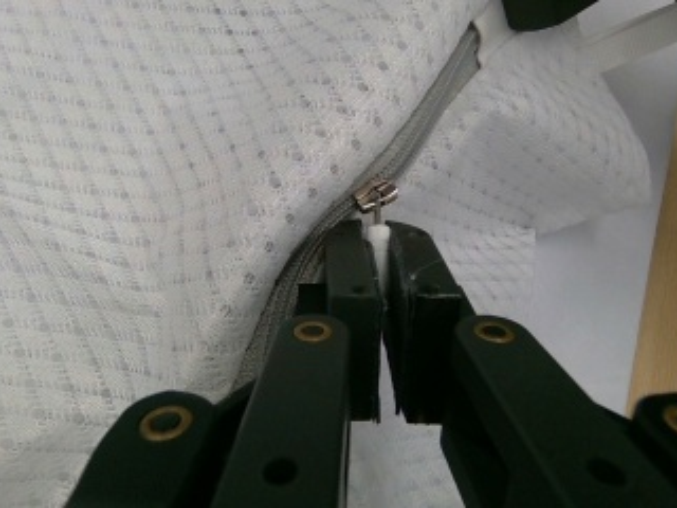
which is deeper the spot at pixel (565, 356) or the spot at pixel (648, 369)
The spot at pixel (648, 369) is deeper.
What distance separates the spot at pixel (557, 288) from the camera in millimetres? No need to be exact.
Close to 168 mm.
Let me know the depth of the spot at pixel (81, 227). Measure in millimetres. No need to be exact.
117 mm from the camera.
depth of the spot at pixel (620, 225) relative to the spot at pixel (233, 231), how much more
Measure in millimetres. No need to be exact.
Close to 82 mm.
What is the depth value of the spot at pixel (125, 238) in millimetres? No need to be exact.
Maybe 120 mm.
